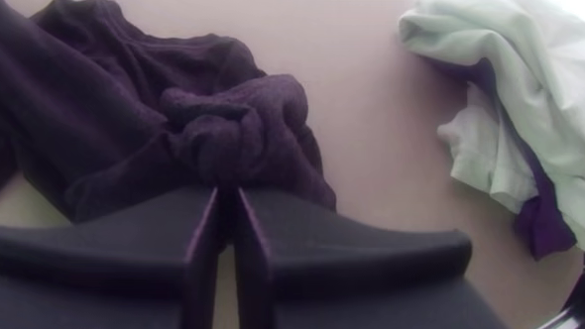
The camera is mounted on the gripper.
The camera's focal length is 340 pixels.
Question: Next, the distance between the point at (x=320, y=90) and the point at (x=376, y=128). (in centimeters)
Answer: Around 6.1 cm, point to point.

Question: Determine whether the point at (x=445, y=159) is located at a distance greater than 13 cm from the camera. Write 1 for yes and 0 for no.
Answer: 1

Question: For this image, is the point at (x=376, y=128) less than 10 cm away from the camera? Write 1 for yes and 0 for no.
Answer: 0

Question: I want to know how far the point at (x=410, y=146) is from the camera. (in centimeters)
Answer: Depth: 28.9 cm.

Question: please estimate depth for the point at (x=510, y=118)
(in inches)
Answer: 9.9 in, roughly.

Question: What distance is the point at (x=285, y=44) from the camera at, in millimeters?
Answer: About 323 mm from the camera.

